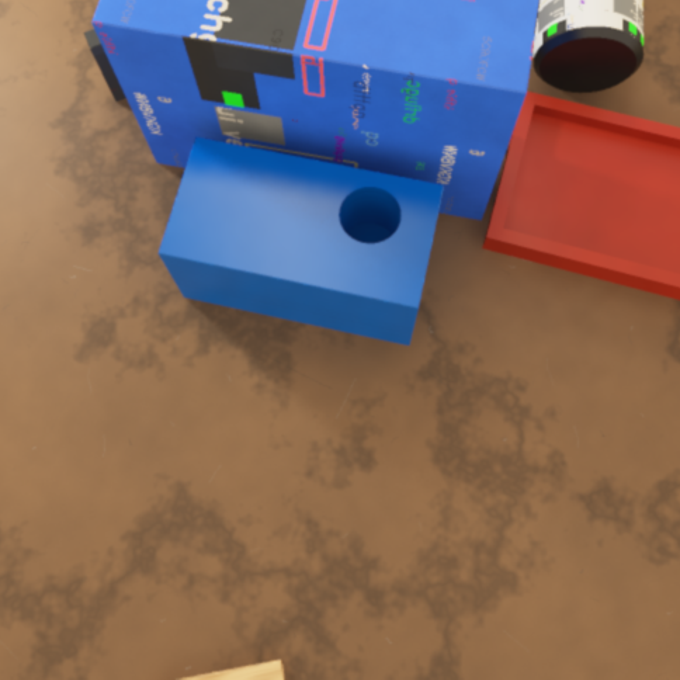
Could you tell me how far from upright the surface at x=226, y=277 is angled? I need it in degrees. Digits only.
0
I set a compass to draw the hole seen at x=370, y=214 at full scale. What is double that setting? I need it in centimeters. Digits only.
3.4
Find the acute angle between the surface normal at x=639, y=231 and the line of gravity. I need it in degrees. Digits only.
0
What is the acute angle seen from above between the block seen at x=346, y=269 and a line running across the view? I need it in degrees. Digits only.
13
